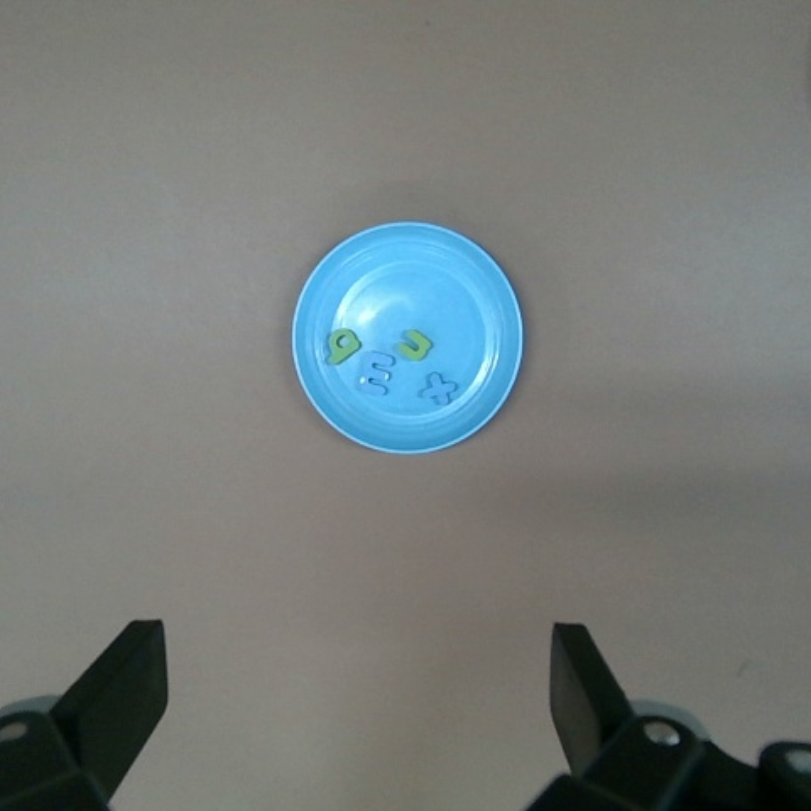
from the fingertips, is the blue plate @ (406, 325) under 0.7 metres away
yes
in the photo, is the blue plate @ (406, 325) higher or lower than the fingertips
higher
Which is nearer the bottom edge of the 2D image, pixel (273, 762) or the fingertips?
pixel (273, 762)
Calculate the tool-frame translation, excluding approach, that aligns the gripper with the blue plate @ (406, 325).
0.016 metres right and 0.103 metres up
